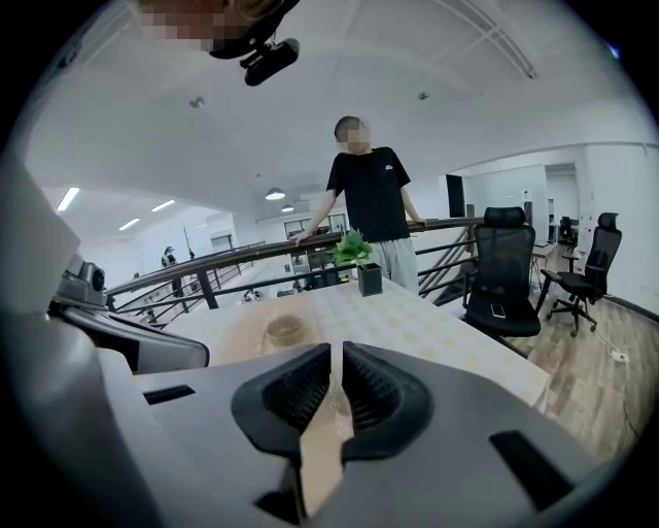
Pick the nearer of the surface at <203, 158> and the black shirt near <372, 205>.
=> The black shirt near <372, 205>.
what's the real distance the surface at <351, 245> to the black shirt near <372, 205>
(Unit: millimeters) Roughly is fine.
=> 380 millimeters.
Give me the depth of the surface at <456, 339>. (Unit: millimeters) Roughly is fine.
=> 309 millimeters.
